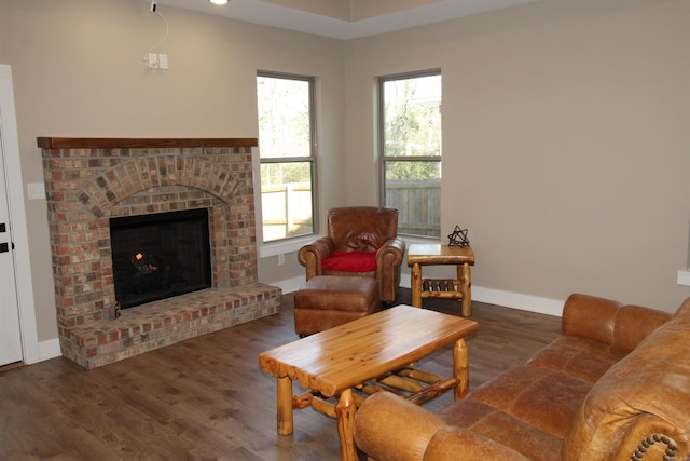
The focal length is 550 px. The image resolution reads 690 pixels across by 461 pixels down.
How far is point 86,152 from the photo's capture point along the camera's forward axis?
4035 mm

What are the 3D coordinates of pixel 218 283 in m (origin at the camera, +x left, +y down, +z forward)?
(1.18, 0.49, 5.10)

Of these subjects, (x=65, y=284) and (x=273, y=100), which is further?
(x=273, y=100)

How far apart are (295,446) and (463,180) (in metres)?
3.28

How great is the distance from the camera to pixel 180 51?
461 centimetres

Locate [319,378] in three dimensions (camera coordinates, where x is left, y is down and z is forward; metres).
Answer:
(0.11, 0.64, 2.38)

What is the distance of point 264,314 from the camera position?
4.89 metres

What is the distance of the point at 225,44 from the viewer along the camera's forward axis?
4.95 m

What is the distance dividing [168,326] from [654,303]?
3.79 m

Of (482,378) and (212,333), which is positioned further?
(212,333)

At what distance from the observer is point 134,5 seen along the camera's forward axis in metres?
4.28

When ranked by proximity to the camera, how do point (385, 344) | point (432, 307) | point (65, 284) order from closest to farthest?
1. point (385, 344)
2. point (65, 284)
3. point (432, 307)

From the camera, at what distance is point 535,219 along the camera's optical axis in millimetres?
4859

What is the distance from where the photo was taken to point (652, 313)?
2.66 meters

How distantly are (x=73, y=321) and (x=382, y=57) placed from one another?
385cm

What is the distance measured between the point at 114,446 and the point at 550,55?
14.0 feet

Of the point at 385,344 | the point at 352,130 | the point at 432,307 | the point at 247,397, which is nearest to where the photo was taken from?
the point at 385,344

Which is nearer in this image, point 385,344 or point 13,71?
point 385,344

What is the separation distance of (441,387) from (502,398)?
0.73 m

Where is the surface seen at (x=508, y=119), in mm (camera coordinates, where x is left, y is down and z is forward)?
(-1466, -997, 4918)

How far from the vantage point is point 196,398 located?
130 inches

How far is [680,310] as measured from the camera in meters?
2.03

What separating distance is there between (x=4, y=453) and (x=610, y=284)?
4329mm
